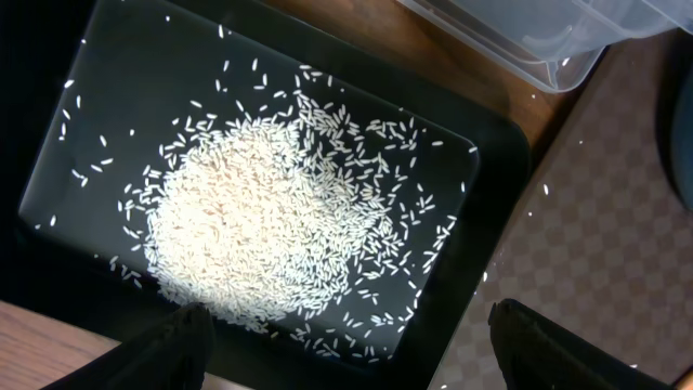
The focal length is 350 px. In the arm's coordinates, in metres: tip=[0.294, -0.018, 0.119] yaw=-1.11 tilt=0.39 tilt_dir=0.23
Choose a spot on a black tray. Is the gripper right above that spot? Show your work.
Black tray: pixel (61, 287)
Going straight down, the gripper lands at: (329, 234)
Gap right in the image ≈ -0.153 m
Gap up in the image ≈ -0.028 m
Image right, in the arm's axes = (cos(yaw), sin(yaw)) = (cos(-1.11), sin(-1.11)) = (0.445, -0.896)
Image up, in the arm's axes = (-sin(yaw), cos(yaw)) = (0.896, 0.445)
Move = gap right * image right + gap up * image up = -0.153 * (0.445, -0.896) + (-0.028) * (0.896, 0.445) = (-0.093, 0.125) m
Target = tip + move = (0.294, -0.018) + (-0.093, 0.125) = (0.201, 0.107) m
Length of the move = sqrt((-0.093)^2 + 0.125^2) = 0.156 m
Lined up (within 0.02 m)? 0.156 >= 0.02, so no
